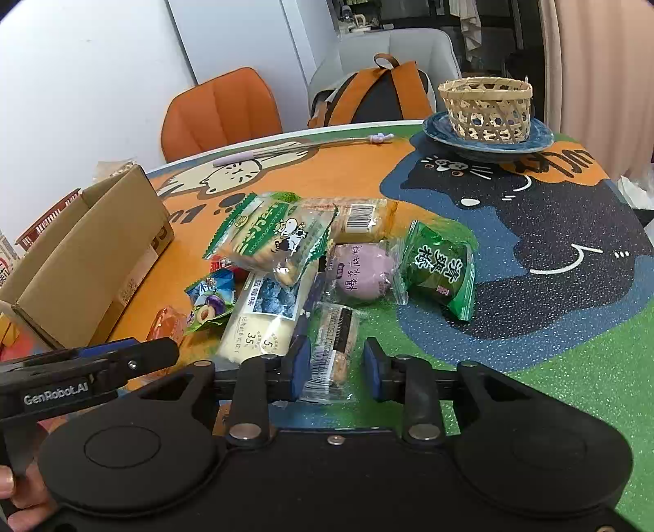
Prompt: Along the viewing direction, how far away is the long white bun pack at (262, 315)? A rough figure will do.
Response: 0.17m

Prompt: Checking: how far is the blue plate at (543, 138) from my camera right now? A rough figure will do.
Response: 0.26m

Prompt: What's the depth to the backpack at (368, 102)? A rough figure will do.
Response: 0.66m

Prompt: Distance of the surface at (463, 216) from camera < 0.12m? Reply YES or NO.
Response: NO

Prompt: How much distance separates the camera from the green biscuit bag at (270, 237)? A rough figure will do.
Response: 0.18m

